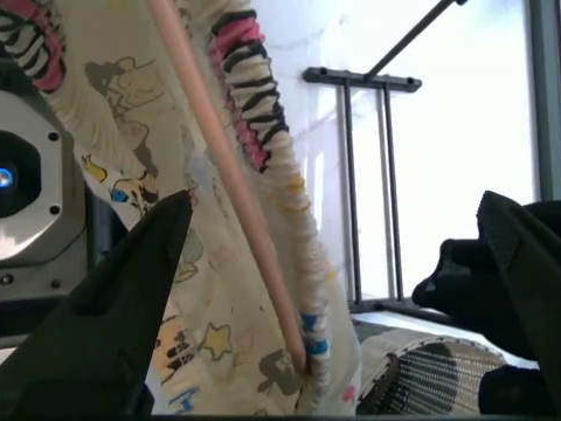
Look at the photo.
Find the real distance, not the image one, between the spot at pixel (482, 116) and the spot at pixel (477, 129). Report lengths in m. 0.05 m
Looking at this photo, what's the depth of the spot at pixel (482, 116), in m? 1.23 m
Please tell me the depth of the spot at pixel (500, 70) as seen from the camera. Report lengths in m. 1.28 m
